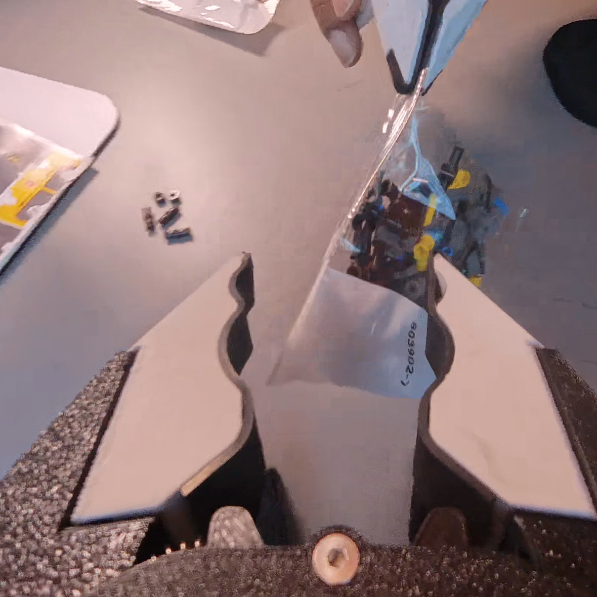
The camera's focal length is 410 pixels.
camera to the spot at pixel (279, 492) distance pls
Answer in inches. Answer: 7.7 inches
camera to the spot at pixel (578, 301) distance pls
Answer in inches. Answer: 9.2 inches
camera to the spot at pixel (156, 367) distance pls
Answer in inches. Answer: 3.6 inches
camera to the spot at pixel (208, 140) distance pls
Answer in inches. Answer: 12.0 inches
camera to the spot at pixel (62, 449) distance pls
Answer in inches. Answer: 3.0 inches
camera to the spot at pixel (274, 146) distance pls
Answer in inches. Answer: 11.8 inches
